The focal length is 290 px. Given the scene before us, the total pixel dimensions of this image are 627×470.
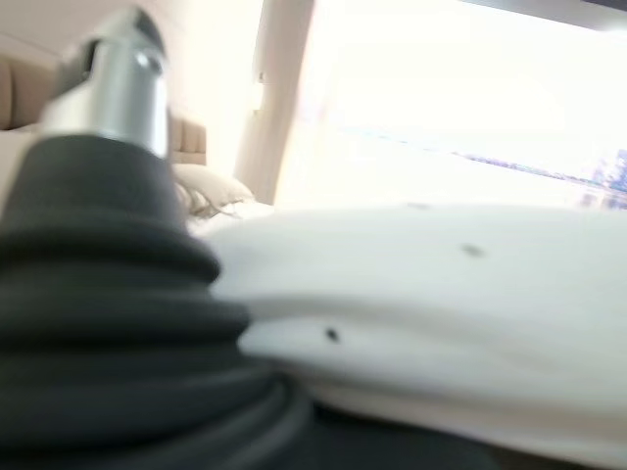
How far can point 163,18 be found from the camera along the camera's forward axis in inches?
53.76

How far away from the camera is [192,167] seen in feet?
4.85

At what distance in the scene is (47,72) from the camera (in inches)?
34.86
